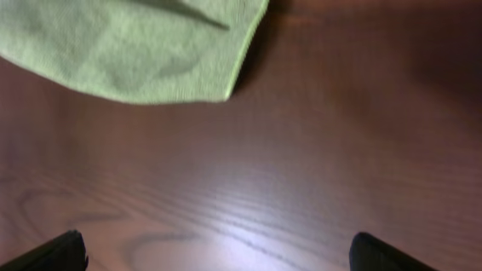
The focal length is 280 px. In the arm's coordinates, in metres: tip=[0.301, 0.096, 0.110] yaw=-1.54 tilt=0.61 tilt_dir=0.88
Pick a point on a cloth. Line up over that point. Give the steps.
Cloth: at (135, 51)
Going straight down, the gripper lands at: (291, 193)
Error right in the image: about -0.130 m
Error up in the image: about 0.116 m
Image right, in the arm's axes = (cos(yaw), sin(yaw)) = (cos(-1.54), sin(-1.54)) = (0.031, -1.000)
Image up, in the arm's axes = (-sin(yaw), cos(yaw)) = (1.000, 0.031)
Move = error right * image right + error up * image up = -0.130 * (0.031, -1.000) + 0.116 * (1.000, 0.031) = (0.112, 0.134) m
Target = tip + move = (0.301, 0.096) + (0.112, 0.134) = (0.413, 0.230) m
Distance to move = sqrt(0.112^2 + 0.134^2) = 0.175 m
Already lined up (within 0.02 m)? 0.175 >= 0.02, so no
